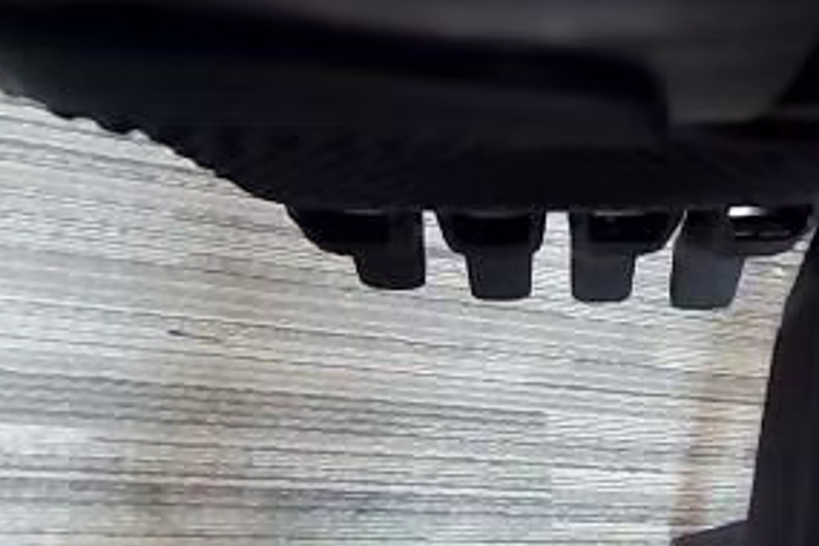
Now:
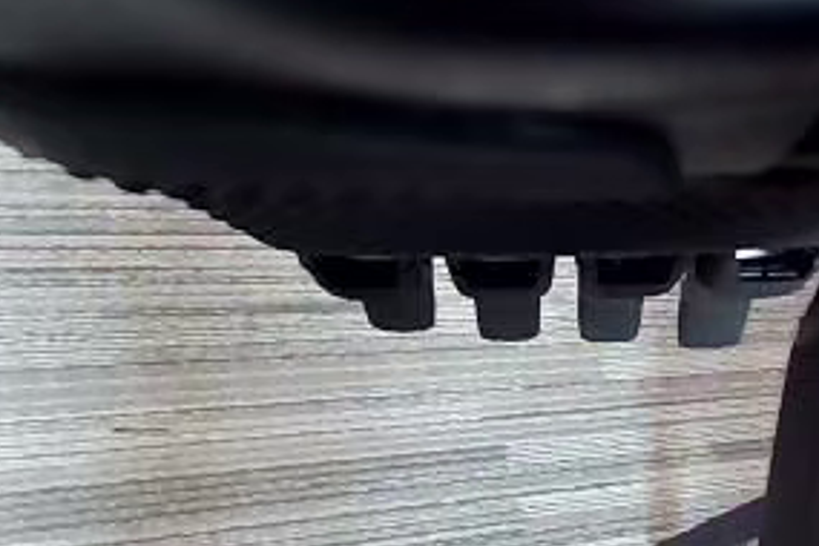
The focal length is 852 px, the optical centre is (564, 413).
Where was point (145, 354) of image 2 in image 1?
[210, 262]
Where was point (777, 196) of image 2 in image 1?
on the gripper
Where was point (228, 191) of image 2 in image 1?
on the gripper
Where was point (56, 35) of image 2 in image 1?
on the gripper
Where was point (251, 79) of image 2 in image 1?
on the gripper
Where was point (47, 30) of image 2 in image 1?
on the gripper
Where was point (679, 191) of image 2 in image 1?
on the gripper
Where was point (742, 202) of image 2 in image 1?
on the gripper
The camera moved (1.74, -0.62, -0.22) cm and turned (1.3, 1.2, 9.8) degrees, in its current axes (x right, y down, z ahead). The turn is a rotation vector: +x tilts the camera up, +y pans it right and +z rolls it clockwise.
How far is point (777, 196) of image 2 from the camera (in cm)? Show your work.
Match in image 1: it moves with the camera, so can't triangulate
Depth ≈ 6.5 cm
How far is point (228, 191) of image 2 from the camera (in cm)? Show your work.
Match in image 1: it moves with the camera, so can't triangulate
Depth ≈ 6.7 cm
